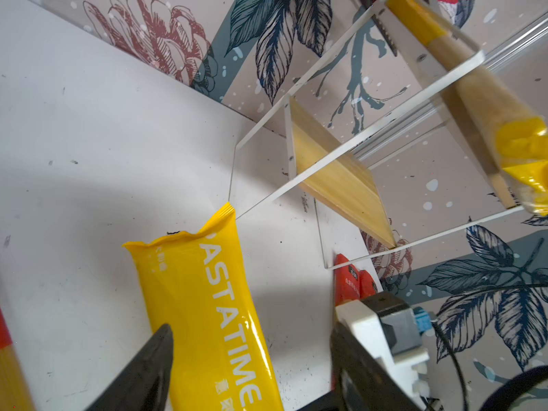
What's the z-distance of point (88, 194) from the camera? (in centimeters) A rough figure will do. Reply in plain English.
The z-distance from the camera to point (88, 194) is 26 centimeters.
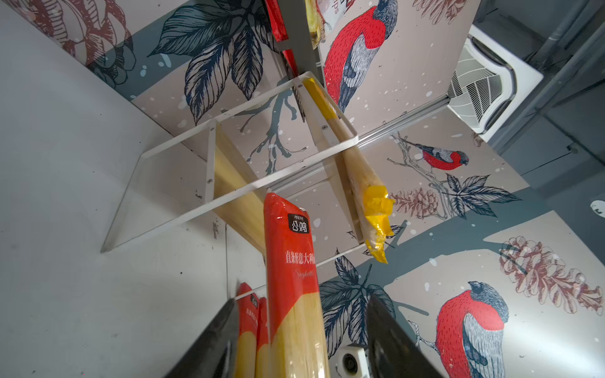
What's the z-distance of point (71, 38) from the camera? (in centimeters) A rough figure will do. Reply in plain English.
The z-distance from the camera to point (71, 38) is 37 centimeters.
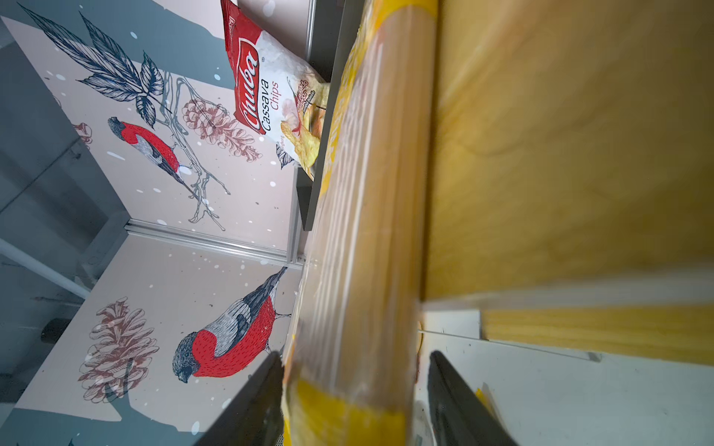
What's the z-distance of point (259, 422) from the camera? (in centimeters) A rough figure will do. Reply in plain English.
The z-distance from the camera to point (259, 422) is 7 centimeters.
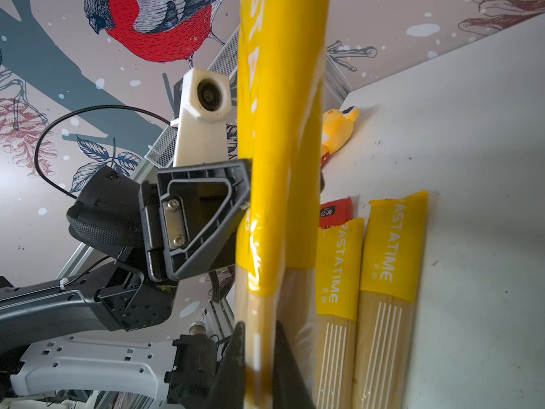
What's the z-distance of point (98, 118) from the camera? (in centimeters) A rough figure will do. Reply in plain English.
The z-distance from the camera to point (98, 118) is 53 centimeters.
